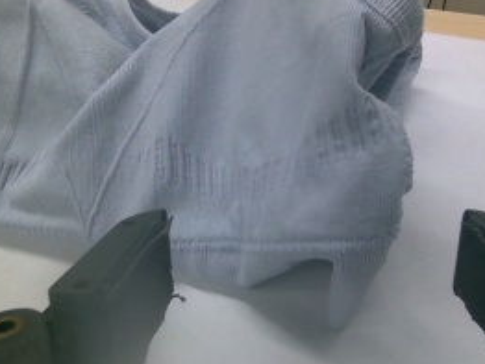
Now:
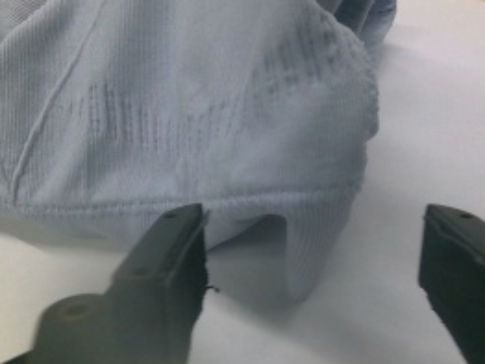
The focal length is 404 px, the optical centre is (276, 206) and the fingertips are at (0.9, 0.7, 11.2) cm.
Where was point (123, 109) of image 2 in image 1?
[183, 159]
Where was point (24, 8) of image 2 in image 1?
[103, 71]
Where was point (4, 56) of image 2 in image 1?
[87, 114]
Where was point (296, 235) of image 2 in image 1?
[341, 276]
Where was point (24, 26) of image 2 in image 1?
[104, 88]
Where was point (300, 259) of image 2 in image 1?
[343, 296]
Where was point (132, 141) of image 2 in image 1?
[191, 186]
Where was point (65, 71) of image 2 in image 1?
[135, 125]
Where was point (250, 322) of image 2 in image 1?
[294, 348]
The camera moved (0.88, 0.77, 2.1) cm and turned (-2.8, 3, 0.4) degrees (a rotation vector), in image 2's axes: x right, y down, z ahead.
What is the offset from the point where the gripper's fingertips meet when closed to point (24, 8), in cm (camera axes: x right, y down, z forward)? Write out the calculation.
In image 1: (103, 71)
Lens distortion: small
Corrected for the turn = (103, 71) rotated by (2.8, -3, -0.4) degrees = (73, 46)
Shift in x = 73 − 24 = 49 px
Pixels from centre = 73 − 276 = -203 px
Depth = (focal length × move right − pixels from centre × move ahead) ÷ shift = (404 × 0.88 − (-203) × 2.1) ÷ 49 = (355.52 − (-426.3)) ÷ 49 = 781.82 ÷ 49 = 16.0 cm
Right of the camera ≈ -10.1 cm
Down from the camera ≈ -8.0 cm
Offset = (right, down, depth) − fingertips = (-10.1, -8.0, 16.0) − (0.9, 0.7, 11.2) = (-11.0, -8.7, 4.8) cm
Would the fingertips close on that exact spot? no
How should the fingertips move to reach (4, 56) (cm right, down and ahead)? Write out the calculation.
In image 1: (87, 114)
Lens distortion: small
Corrected for the turn = (87, 114) rotated by (2.8, -3, -0.4) degrees = (57, 92)
Shift in x = 57 − 4 = 53 px
Pixels from centre = 57 − 276 = -219 px
Depth = (focal length × move right − pixels from centre × move ahead) ÷ shift = (404 × 0.88 − (-219) × 2.1) ÷ 53 = (355.52 − (-459.9)) ÷ 53 = 815.42 ÷ 53 = 15.4 cm
Right of the camera ≈ -10.5 cm
Down from the camera ≈ -5.8 cm
Offset = (right, down, depth) − fingertips = (-10.5, -5.8, 15.4) − (0.9, 0.7, 11.2) = (-11.4, -6.5, 4.2) cm
Would the fingertips close on that exact spot? no
